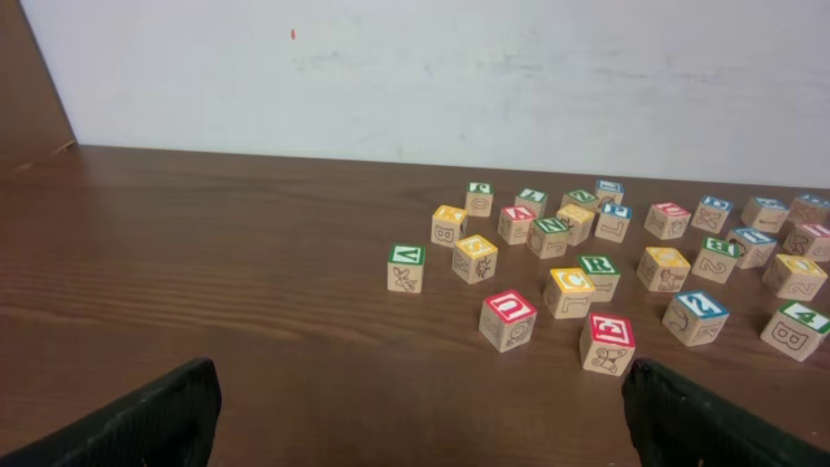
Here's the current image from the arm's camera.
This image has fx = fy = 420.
Operator: Would pushing the block at (509, 311) toward the gripper mean moving it rightward in the camera's view?
Robot: No.
Operator: Scanning the image from left to right, is the block at (509, 311) passed before the pale wooden cube at (796, 328)?
Robot: Yes.
Operator: Panning which way, left or right, would bring the pale wooden cube at (796, 328) through the centre of the view before it exits?
Robot: Right.
